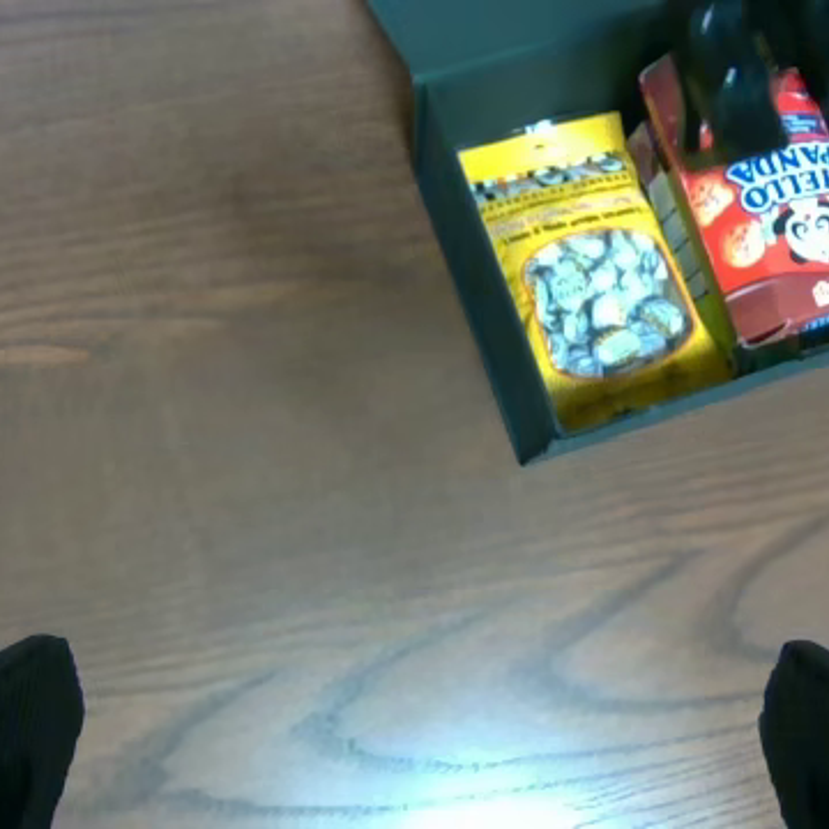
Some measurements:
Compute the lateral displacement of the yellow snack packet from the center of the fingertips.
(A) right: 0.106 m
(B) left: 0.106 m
(A) right: 0.106 m
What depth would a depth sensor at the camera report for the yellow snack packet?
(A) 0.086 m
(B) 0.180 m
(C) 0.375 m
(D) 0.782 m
(C) 0.375 m
